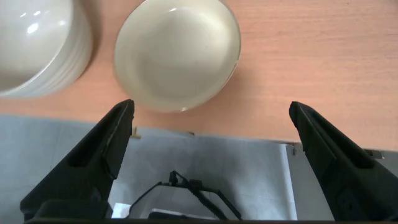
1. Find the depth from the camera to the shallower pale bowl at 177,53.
10.1 inches, roughly.
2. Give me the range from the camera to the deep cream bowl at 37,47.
Somewhere near 10.8 inches.
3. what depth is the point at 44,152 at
22.9 inches, roughly.
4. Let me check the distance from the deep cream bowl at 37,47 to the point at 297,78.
About 13.2 inches.
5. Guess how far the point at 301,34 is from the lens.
It's roughly 9.3 inches from the lens.
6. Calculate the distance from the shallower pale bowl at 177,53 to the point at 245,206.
I'd say 33.7 inches.
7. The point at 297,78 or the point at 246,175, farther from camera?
Probably the point at 246,175.
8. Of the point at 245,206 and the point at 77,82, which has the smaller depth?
The point at 77,82 is closest.
